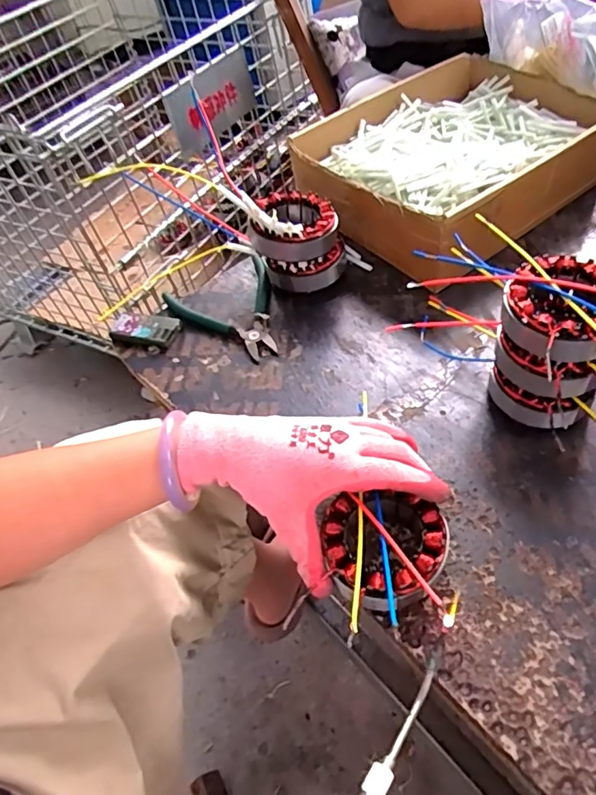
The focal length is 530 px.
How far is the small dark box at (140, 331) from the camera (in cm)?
55.2
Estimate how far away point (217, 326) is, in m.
0.551
